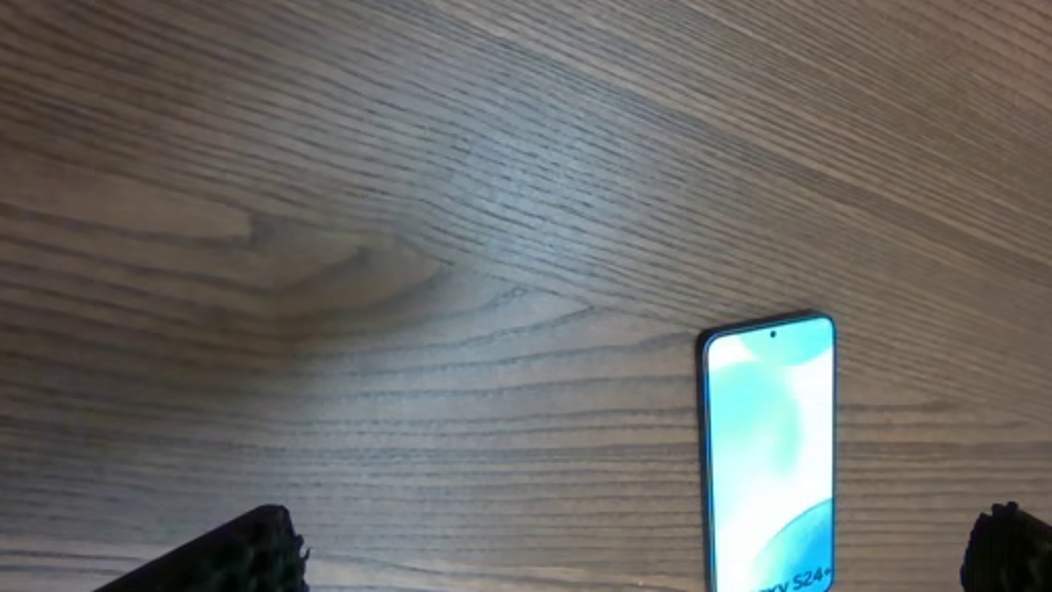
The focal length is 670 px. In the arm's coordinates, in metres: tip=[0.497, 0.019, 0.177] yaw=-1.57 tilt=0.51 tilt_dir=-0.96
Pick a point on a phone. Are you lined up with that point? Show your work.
Phone: pixel (769, 373)
Spot straight below the gripper: (423, 322)
Error right in the picture: about 0.157 m
Error up in the picture: about -0.035 m
Picture right, in the arm's axes = (cos(yaw), sin(yaw)) = (cos(-1.57), sin(-1.57)) = (0.001, -1.000)
Picture up, in the arm's axes = (-sin(yaw), cos(yaw)) = (1.000, 0.001)
Move = error right * picture right + error up * picture up = 0.157 * (0.001, -1.000) + (-0.035) * (1.000, 0.001) = (-0.035, -0.157) m
New position = tip + move = (0.497, 0.019) + (-0.035, -0.157) = (0.462, -0.138) m
Length of the move = sqrt((-0.035)^2 + (-0.157)^2) = 0.161 m
Lined up (within 0.02 m)? 0.161 >= 0.02, so no
